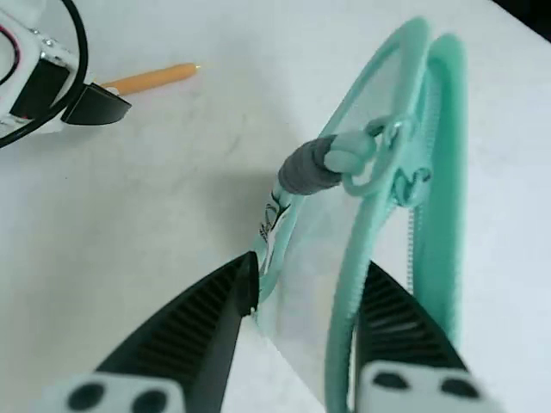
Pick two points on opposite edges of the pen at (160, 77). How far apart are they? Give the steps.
Real size ≈ 6.8 cm
Endpoints: (115, 89), (199, 68)
Size in the image = √((199 − 115)² + (89 − 68)²) = 87 px
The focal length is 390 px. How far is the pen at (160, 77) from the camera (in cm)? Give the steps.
Distance = focal length × real size / size in the image = 390 × 6.8 / 87 = 30.5 cm
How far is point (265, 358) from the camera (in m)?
0.301
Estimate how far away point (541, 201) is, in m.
0.348
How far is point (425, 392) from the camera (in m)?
0.074
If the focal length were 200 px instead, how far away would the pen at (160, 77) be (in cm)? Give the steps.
Distance = focal length × real size / size in the image = 200 × 6.8 / 87 = 15.6 cm
